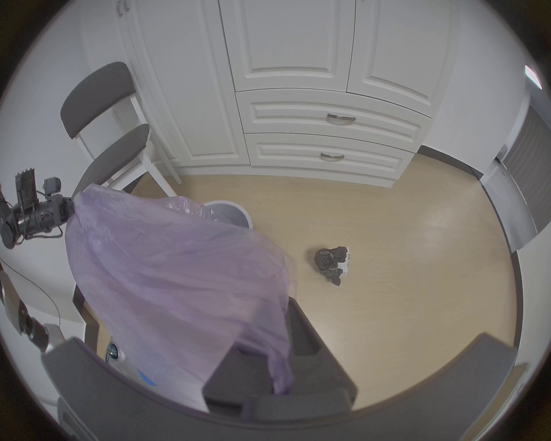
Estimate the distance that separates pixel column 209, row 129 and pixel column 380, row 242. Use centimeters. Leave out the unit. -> 91.5
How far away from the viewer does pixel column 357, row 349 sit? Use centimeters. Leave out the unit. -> 36.6
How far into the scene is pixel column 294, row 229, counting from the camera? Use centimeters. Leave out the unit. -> 62.5
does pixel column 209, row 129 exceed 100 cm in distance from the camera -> No
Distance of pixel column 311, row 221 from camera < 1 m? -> Yes
